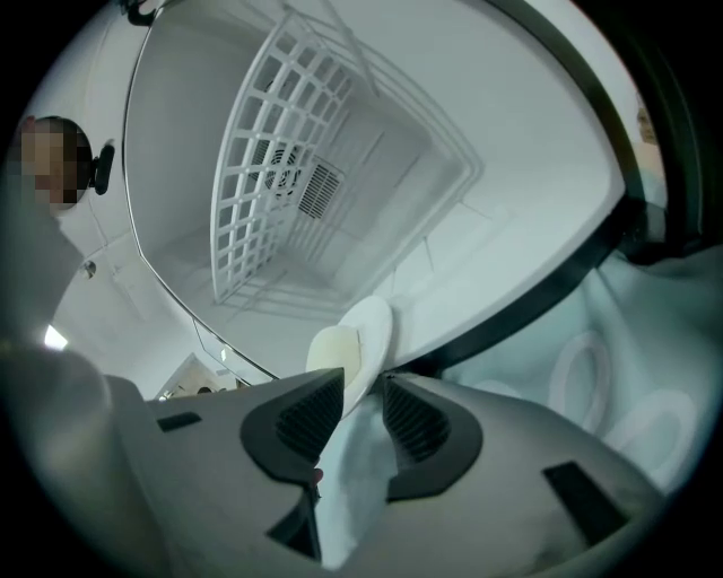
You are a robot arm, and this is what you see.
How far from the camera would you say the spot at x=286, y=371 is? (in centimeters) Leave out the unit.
23.6
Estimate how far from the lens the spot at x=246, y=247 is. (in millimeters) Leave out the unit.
220
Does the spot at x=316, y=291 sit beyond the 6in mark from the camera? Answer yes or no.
Yes
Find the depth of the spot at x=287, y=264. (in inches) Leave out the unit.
14.0
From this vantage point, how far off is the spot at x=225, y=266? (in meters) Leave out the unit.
0.199
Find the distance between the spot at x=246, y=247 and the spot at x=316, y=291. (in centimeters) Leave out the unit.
17.7
